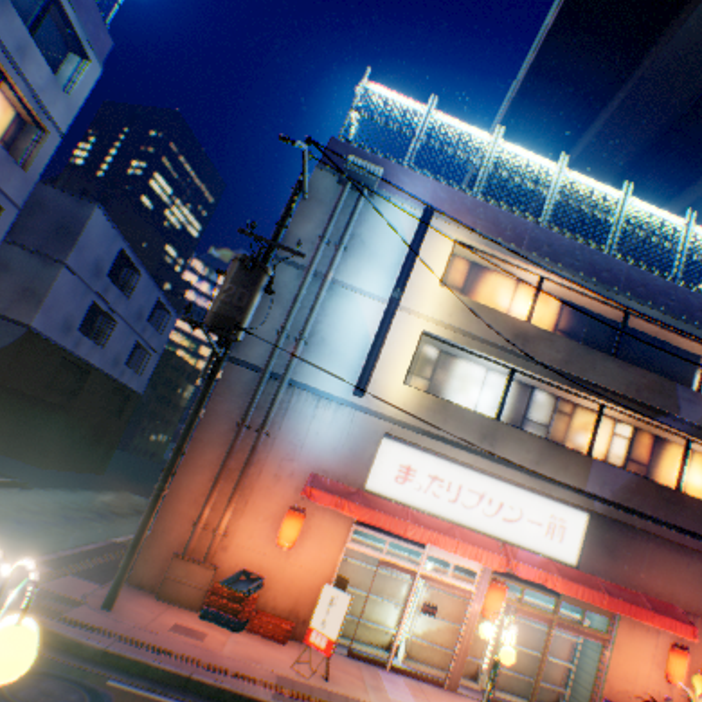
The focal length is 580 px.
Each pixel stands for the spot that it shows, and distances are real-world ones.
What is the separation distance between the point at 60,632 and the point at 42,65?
673 inches

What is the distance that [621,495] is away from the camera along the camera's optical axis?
1495cm

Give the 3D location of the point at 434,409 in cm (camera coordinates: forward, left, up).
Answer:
(1516, -230, -158)

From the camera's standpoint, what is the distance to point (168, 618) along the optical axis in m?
12.0

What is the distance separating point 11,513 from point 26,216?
13617 millimetres

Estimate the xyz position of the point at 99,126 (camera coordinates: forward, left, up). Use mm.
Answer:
(84499, 33650, 30437)

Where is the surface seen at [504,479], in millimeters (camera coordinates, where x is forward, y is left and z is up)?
(15122, -4232, -3508)

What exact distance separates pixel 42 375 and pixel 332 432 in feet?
59.9

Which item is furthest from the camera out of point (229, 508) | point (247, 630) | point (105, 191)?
point (105, 191)

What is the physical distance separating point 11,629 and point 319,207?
47.2 feet

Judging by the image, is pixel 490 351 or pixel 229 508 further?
pixel 490 351

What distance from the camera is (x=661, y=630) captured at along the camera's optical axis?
14.2 metres

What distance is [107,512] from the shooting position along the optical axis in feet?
82.8

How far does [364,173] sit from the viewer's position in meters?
16.2

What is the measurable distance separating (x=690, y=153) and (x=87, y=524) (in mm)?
32125

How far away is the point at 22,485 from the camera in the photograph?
2422 centimetres

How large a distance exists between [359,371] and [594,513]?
7572 mm

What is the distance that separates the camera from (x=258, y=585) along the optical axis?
526 inches

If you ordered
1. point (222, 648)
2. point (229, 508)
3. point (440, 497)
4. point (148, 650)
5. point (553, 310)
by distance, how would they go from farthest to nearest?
point (553, 310), point (440, 497), point (229, 508), point (222, 648), point (148, 650)

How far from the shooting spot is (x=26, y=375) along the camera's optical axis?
85.7 ft

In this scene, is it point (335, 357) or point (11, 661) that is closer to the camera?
point (11, 661)

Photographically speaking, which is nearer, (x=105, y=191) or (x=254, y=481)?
(x=254, y=481)

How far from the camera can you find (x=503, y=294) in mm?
17217
